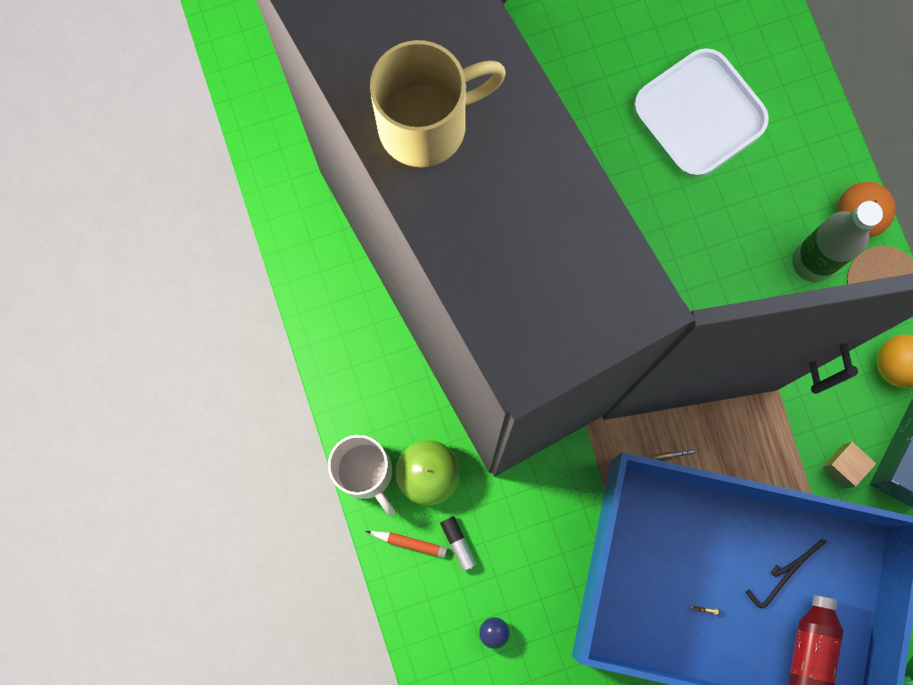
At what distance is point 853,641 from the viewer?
61.17 inches

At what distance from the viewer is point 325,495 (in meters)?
2.373

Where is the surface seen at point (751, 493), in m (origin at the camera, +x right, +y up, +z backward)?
(0.380, -0.195, -1.548)

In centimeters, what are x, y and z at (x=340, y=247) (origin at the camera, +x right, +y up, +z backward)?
(-16.0, 13.1, -165.6)

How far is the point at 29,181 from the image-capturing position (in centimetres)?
249.3

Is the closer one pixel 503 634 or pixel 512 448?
pixel 512 448

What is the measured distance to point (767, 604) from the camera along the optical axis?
5.107ft

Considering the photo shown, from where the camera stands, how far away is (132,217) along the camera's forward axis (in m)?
2.478

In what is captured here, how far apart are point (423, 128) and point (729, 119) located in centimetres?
88.8

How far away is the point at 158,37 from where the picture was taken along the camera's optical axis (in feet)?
8.361

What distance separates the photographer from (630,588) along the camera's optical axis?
5.143ft

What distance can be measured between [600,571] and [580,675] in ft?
0.592

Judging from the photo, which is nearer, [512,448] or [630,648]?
[512,448]

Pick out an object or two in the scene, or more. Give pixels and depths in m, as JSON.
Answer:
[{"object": "marker", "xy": [411, 543], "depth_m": 1.568}, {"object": "block", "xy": [849, 465], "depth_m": 1.557}]

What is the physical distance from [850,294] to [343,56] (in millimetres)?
461

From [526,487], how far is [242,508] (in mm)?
941

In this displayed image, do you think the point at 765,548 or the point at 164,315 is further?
the point at 164,315

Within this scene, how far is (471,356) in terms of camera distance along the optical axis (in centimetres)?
97.3
